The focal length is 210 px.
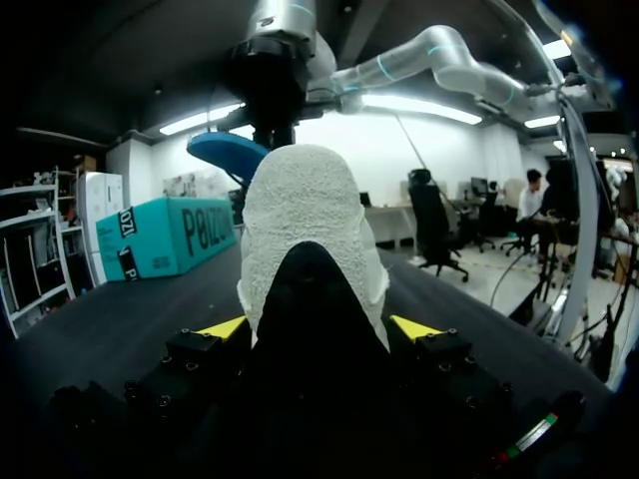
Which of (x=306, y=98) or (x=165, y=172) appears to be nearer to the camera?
(x=306, y=98)

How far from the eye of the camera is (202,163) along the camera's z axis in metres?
2.890

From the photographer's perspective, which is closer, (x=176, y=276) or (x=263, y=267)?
(x=263, y=267)

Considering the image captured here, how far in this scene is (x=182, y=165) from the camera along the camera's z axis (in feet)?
9.447

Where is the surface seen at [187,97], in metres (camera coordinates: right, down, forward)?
(-2.118, -2.354, 2.235)

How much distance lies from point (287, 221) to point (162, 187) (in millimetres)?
4092

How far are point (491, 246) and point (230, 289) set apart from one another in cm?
362.8

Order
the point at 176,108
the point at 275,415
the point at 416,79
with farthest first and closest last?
1. the point at 416,79
2. the point at 176,108
3. the point at 275,415

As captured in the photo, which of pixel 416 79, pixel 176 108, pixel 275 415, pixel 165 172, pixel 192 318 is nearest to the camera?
pixel 275 415

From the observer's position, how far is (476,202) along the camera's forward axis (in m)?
2.870

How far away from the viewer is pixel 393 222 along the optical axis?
340.0 centimetres

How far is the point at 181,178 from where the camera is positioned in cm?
290.4

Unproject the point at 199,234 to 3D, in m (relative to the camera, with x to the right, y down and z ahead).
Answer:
(-0.288, -0.026, 0.445)

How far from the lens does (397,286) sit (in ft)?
0.710

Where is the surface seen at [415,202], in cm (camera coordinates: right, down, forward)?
(88.7, -39.7, 178.9)

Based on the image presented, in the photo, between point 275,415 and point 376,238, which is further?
point 376,238

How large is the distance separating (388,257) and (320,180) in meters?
0.260

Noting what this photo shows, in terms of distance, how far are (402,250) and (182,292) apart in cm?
329.4

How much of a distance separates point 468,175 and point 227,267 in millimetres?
4613

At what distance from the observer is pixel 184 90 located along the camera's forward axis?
7.163 ft

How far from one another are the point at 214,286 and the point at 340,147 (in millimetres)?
3256

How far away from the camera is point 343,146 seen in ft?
10.071

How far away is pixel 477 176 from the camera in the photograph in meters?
3.369
